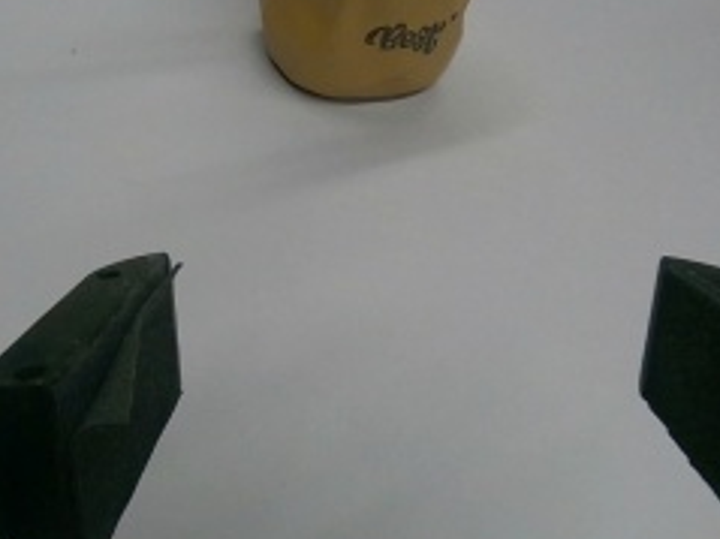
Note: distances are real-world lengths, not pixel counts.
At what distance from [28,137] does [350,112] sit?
12.1 cm

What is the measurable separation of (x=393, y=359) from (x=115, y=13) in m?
0.190

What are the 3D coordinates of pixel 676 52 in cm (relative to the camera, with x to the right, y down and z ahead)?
(18.3, -12.6, 38.0)

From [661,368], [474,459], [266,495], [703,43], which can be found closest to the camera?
[661,368]

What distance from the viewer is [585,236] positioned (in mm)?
257

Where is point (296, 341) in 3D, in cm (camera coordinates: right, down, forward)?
(-1.9, 2.1, 19.3)

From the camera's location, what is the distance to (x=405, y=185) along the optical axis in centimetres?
24.9

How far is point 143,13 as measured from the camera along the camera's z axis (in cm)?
27.5

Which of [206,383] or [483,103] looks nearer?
[206,383]

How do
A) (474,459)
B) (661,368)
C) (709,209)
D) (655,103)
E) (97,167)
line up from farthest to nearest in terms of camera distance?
(655,103) → (709,209) → (97,167) → (474,459) → (661,368)

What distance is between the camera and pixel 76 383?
68mm

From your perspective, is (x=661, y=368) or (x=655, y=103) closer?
(x=661, y=368)

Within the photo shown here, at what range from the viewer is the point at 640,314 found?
0.780 feet

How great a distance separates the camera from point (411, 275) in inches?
8.69

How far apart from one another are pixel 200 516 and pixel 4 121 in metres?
0.150

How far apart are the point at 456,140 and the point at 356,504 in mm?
162

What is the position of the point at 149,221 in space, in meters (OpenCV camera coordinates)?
(-0.067, -0.015, 0.207)

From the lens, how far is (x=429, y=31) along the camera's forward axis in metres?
0.253

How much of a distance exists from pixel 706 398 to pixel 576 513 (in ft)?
0.357

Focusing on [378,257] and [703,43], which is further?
[703,43]

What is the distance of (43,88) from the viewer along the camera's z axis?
9.12 inches

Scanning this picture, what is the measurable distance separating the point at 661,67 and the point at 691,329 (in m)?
0.322

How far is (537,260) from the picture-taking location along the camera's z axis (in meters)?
0.242
